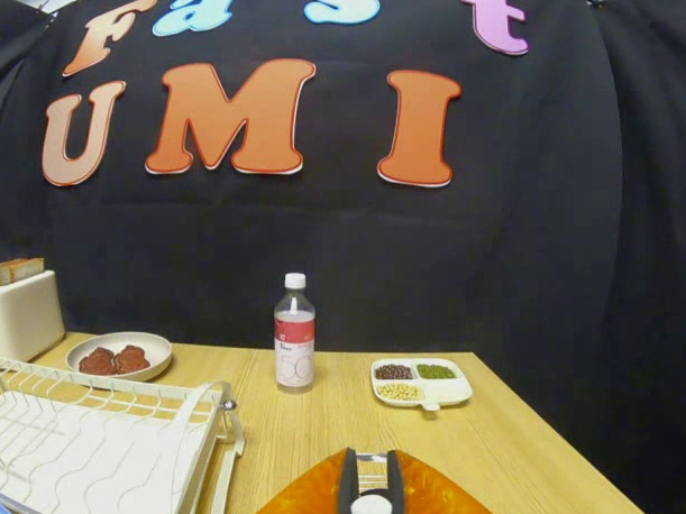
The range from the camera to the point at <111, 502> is 21.3 cm.
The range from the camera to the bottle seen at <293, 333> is 49.1 cm.
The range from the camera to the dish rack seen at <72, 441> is 29.1 cm.
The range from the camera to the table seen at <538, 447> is 33.2 cm.
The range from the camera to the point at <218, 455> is 32.3 cm.
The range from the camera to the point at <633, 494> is 43.3 cm.
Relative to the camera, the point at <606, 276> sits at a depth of 68.4 cm.
